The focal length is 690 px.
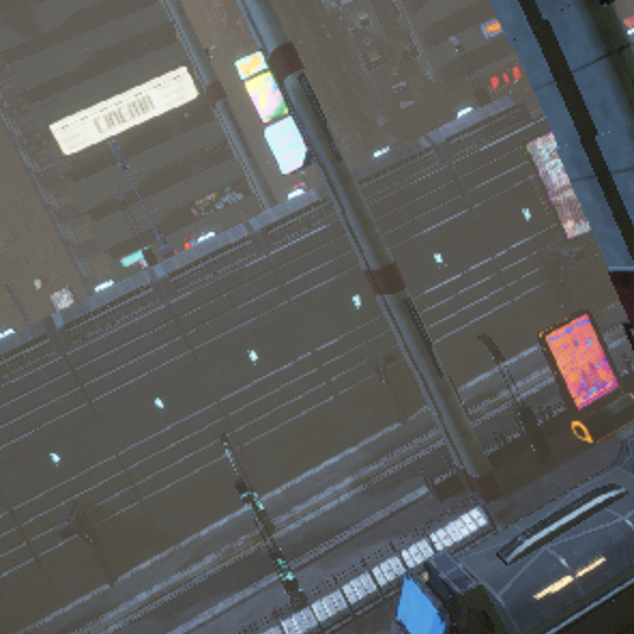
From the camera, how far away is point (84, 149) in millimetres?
45595

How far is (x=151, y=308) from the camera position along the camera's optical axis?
37.0m

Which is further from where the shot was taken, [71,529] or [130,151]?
[130,151]

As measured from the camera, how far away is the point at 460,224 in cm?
4025

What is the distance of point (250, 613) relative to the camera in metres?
28.0

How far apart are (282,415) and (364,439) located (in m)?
5.02

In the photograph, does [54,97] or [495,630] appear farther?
[54,97]

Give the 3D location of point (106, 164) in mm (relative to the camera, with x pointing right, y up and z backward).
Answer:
(-15139, 10975, -47722)

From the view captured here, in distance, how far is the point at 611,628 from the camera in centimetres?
1581

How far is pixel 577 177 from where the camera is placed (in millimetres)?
12348

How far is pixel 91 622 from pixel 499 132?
113ft

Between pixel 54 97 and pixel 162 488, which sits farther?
pixel 54 97

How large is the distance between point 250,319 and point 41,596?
59.8ft

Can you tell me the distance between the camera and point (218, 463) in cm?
3801

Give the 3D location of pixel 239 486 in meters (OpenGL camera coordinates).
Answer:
(-2.92, -6.18, -25.68)

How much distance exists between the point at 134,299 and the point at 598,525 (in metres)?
26.4

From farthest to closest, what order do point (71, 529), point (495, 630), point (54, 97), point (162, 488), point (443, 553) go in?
point (54, 97), point (162, 488), point (71, 529), point (443, 553), point (495, 630)

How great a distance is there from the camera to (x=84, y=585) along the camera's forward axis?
37.0m

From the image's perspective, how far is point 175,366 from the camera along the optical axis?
122ft

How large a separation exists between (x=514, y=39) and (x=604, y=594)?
1180cm

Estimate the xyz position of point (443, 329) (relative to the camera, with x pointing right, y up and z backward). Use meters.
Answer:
(7.23, -0.63, -40.46)

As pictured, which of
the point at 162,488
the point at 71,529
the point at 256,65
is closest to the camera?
the point at 256,65

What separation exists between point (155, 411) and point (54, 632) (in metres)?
11.6
